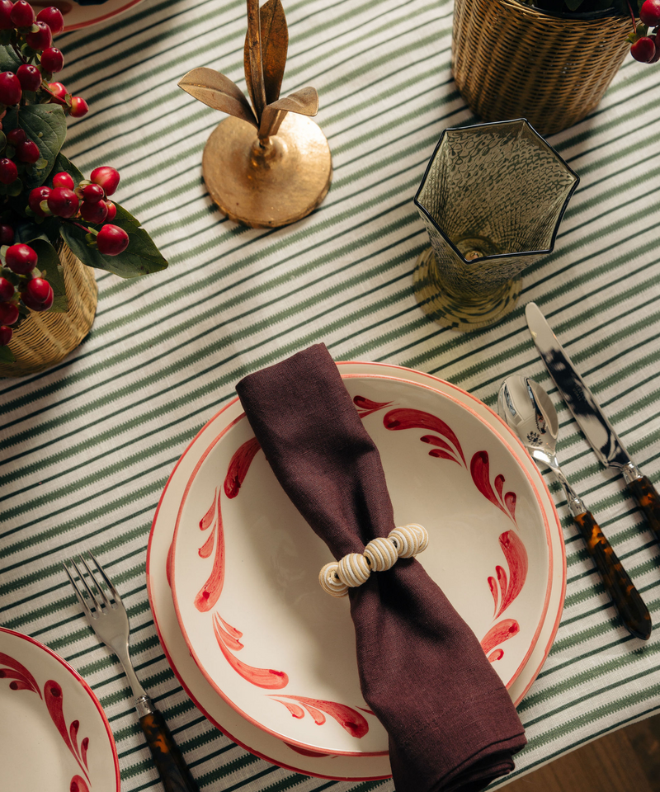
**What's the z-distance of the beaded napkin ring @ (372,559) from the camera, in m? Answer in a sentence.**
The camera is separated from the beaded napkin ring @ (372,559) by 0.460 m.

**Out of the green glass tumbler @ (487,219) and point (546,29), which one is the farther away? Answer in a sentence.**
Between the green glass tumbler @ (487,219) and point (546,29), the one lying at greater depth is the green glass tumbler @ (487,219).

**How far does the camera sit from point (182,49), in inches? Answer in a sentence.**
The camera is separated from point (182,49) by 24.0 in.

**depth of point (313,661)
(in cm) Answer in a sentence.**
The distance from the camera to point (313,661) is 49.7 cm.

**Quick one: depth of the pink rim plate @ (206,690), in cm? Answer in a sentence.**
The pink rim plate @ (206,690) has a depth from the camera of 50.4 cm.

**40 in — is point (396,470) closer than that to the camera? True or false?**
True

